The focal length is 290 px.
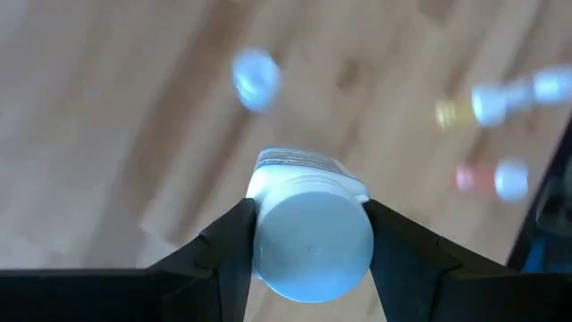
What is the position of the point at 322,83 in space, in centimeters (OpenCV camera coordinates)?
(3.4, -8.1, 29.2)

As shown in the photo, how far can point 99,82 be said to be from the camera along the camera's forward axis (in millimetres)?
262

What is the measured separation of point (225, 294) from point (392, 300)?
1.92 inches

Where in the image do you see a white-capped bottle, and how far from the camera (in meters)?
(311, 237), 0.090 meters

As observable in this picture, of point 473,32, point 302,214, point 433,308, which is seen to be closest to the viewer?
point 433,308

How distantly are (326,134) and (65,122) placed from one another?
242 mm

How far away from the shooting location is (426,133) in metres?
0.307

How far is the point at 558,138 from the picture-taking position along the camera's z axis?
330mm

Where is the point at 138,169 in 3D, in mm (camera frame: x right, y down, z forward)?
(-138, 5, 267)

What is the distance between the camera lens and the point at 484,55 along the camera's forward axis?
12.53 inches

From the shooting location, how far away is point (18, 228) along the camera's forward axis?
25.2 cm

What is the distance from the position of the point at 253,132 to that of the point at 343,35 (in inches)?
5.38

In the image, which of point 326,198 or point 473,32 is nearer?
point 326,198

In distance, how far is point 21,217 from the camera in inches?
9.95

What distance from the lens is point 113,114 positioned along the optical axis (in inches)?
10.38

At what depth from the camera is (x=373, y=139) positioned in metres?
0.299

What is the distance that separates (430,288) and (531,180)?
356mm

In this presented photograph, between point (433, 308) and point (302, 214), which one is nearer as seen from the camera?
point (433, 308)
